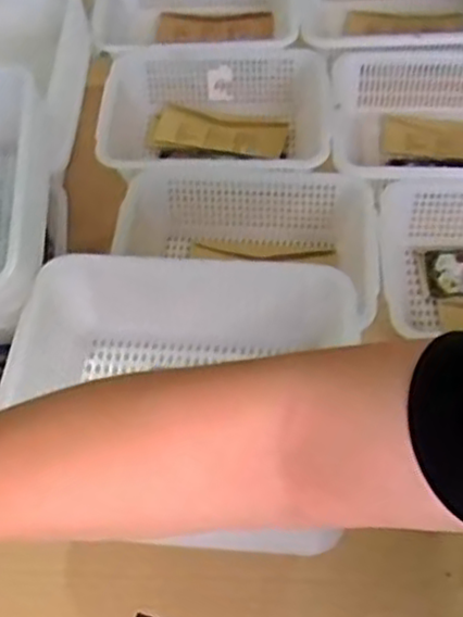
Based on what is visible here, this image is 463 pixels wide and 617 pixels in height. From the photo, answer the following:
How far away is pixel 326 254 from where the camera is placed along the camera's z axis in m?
1.146

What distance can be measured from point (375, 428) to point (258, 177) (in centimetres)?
84.6

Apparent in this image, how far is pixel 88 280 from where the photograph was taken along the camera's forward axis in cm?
88.3

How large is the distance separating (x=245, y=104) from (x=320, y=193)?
0.985 feet

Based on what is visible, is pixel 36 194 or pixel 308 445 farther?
pixel 36 194

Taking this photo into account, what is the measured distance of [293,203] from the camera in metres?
1.148

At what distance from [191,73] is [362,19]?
38.7 centimetres

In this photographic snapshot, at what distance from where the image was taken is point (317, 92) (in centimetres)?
129.8

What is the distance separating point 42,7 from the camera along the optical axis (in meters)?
1.280

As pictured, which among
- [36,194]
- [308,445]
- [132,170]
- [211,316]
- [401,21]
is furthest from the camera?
[401,21]

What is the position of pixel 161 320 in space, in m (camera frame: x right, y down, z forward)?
(-0.083, 0.014, 0.910)

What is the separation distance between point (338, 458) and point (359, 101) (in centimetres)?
107.3

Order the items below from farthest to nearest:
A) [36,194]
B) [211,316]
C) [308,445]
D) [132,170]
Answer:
[132,170]
[36,194]
[211,316]
[308,445]

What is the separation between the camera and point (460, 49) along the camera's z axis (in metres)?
1.273

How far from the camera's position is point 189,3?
4.891ft

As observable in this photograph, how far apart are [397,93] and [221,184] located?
379mm

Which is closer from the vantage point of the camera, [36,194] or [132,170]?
[36,194]

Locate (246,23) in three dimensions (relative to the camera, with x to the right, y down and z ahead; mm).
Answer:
(28, -546, 1470)

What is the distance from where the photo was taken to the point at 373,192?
1.121 metres

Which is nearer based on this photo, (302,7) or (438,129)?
(438,129)

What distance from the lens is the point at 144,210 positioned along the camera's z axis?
1.186 metres

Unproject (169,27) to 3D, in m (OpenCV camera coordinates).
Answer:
(-0.122, -0.549, 1.500)

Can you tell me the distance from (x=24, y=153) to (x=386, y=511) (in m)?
0.771
